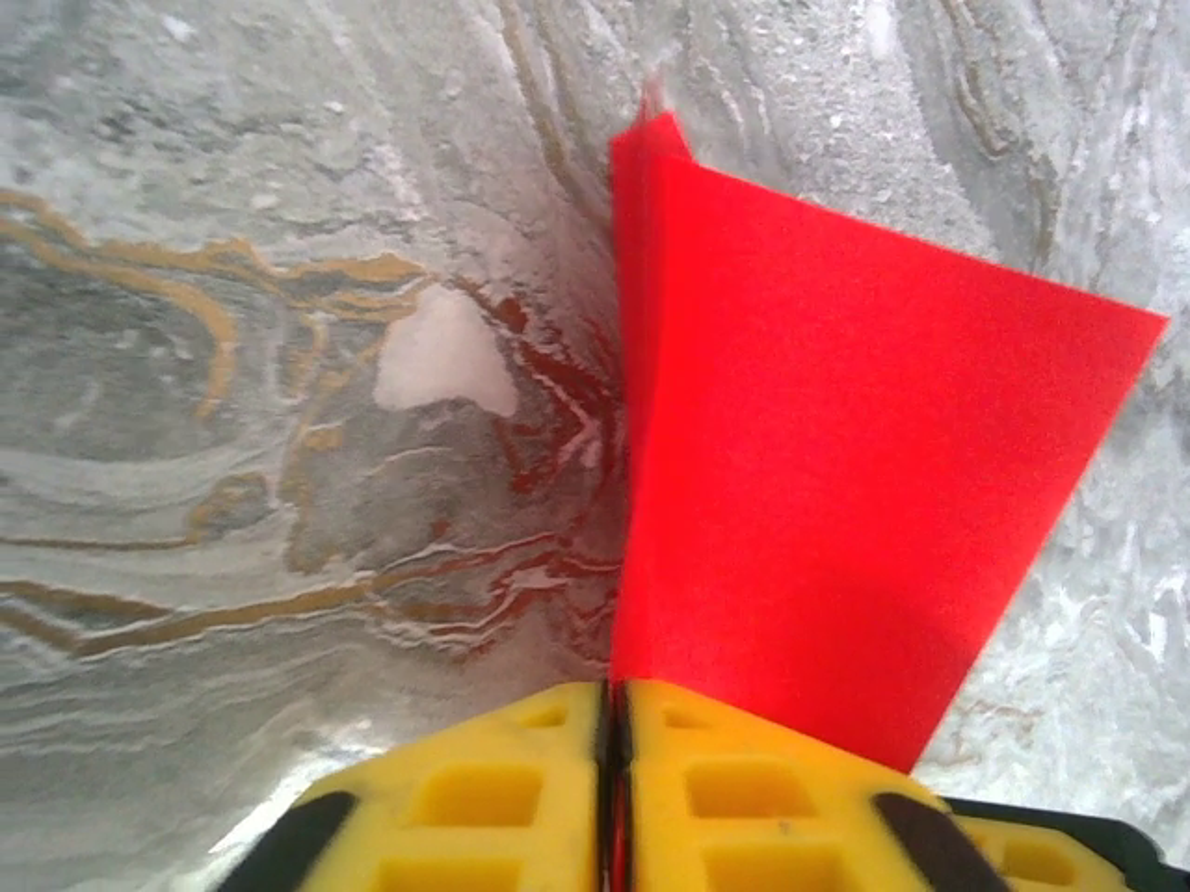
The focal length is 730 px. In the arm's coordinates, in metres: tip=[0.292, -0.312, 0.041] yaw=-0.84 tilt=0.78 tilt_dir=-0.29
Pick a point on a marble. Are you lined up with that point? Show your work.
Marble: pixel (311, 432)
Where the gripper would land, going straight down: (507, 665)
Error right in the image: about -0.029 m
Error up in the image: about 0.037 m
Image right, in the arm's axes = (cos(yaw), sin(yaw)) = (cos(-0.84), sin(-0.84)) = (0.667, -0.745)
Image up, in the arm's axes = (-sin(yaw), cos(yaw)) = (0.745, 0.667)
Move = error right * image right + error up * image up = -0.029 * (0.667, -0.745) + 0.037 * (0.745, 0.667) = (0.008, 0.046) m
Target = tip + move = (0.292, -0.312) + (0.008, 0.046) = (0.300, -0.266) m
Distance to move = sqrt(0.008^2 + 0.046^2) = 0.047 m
Lined up (within 0.02 m)? 0.047 >= 0.02, so no
